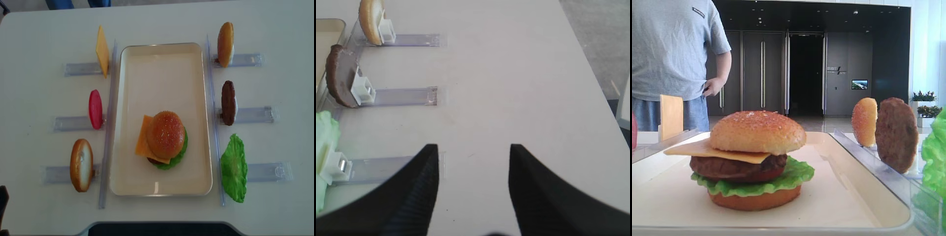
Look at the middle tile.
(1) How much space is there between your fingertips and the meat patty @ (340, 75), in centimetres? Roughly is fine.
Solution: About 28 cm.
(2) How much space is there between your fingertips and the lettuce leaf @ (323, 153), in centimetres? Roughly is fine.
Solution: About 24 cm.
